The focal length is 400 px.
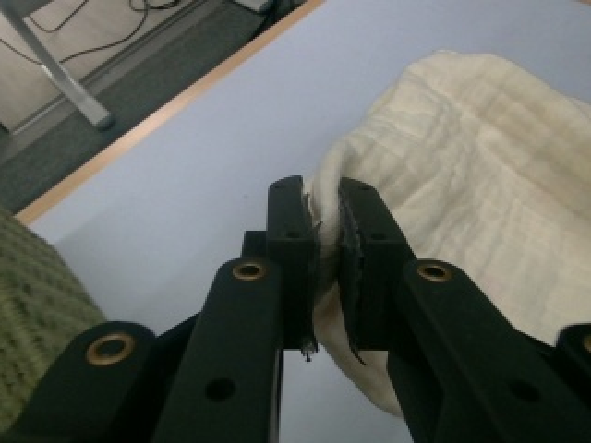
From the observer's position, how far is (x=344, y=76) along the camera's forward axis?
0.373m

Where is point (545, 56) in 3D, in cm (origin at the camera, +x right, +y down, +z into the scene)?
(21.6, -14.3, 34.6)

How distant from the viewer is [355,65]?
1.241 feet

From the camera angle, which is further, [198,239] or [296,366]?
[198,239]

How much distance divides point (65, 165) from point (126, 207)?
1157 mm

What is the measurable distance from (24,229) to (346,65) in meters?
0.301

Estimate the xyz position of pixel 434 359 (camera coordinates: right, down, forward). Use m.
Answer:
(0.021, 0.021, 0.061)

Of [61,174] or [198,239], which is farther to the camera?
[61,174]

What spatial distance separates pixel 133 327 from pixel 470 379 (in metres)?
0.051

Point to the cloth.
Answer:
(530, 194)

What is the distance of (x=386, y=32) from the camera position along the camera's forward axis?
394mm

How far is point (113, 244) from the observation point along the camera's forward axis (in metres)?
0.318

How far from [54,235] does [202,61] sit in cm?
130.0

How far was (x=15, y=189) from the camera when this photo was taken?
1274 mm

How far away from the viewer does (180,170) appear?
0.347 m

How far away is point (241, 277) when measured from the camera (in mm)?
75

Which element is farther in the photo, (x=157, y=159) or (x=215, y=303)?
(x=157, y=159)

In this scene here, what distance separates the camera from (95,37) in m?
1.630
